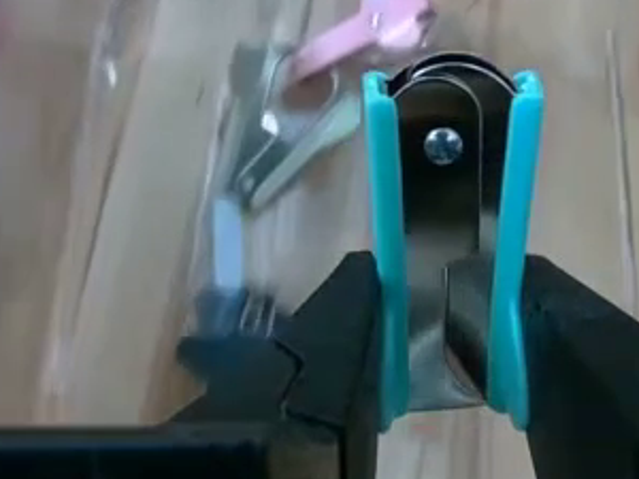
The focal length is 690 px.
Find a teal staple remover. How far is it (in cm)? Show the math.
Position in the image: (450, 113)
Edges: (452, 54), (452, 407)
Span in the image = 407 - 54 = 353 px
Actual span: about 5.2 cm
Distance = focal length * actual span / span in the image = 690 * 5.2 / 353 = 10.2 cm
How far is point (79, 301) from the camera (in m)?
0.249
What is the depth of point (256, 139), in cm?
27.7
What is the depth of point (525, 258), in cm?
10.2
